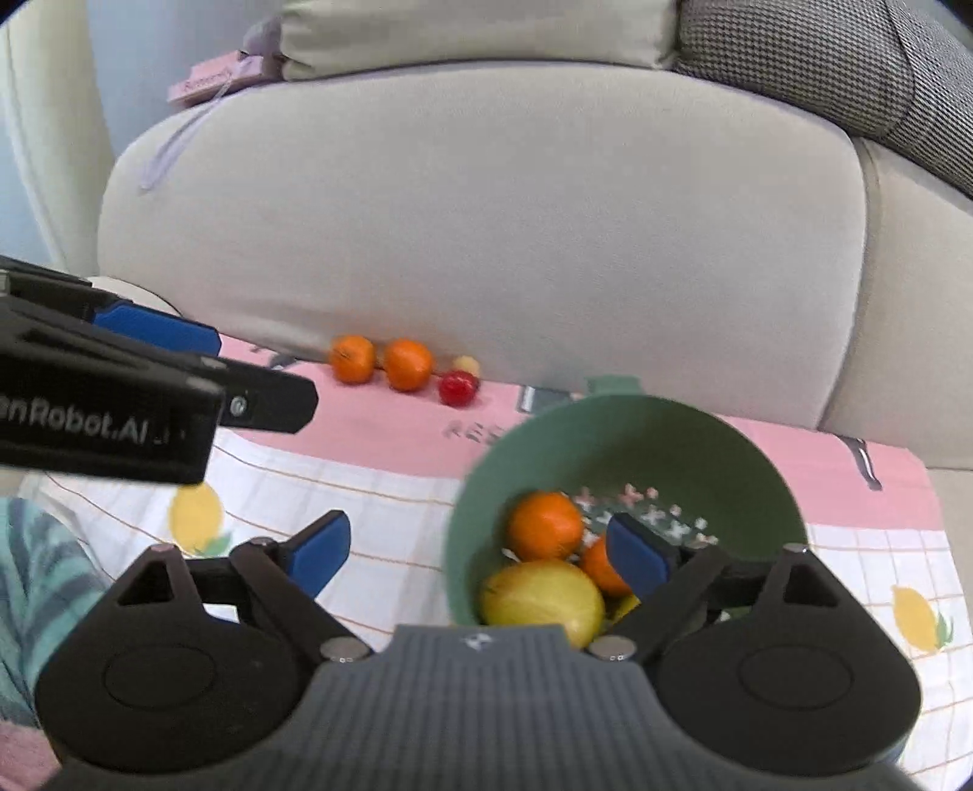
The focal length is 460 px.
<question>Tell me if the red fruit near x=457, y=386 would slide into a 6 centimeters opening without touching the sides.</question>
<answer>Yep</answer>
<question>Please tell me the depth of the red fruit near x=457, y=386 as seen from the camera.</question>
<answer>38.6 centimeters</answer>
<question>Work out how far the green bowl near x=616, y=437 is from the red fruit near x=457, y=386.</question>
<answer>15.1 centimeters</answer>
